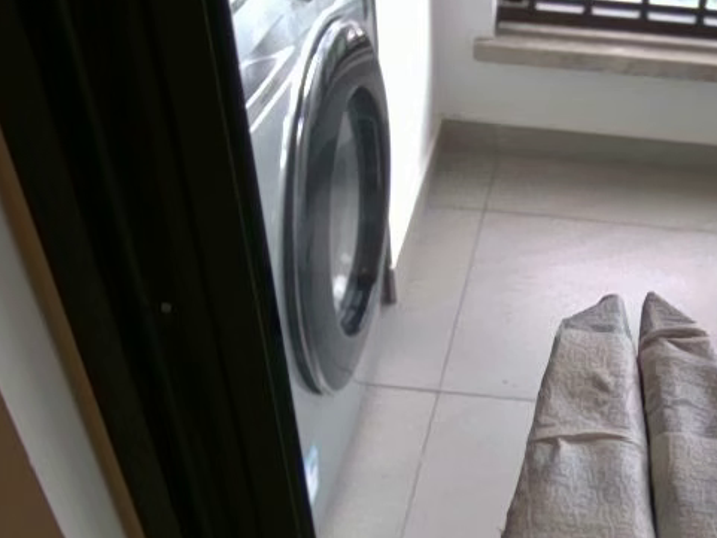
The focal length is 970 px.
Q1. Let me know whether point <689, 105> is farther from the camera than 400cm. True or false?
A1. false

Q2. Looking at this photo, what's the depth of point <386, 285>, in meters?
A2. Estimated at 1.948m.

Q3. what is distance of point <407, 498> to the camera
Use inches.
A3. I'd estimate 61.1in.

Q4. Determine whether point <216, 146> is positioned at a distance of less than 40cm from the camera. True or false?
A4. false

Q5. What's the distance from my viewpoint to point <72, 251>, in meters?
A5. The camera is 0.704m from point <72, 251>.

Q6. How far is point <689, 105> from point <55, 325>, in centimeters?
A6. Around 179.5cm, point to point.

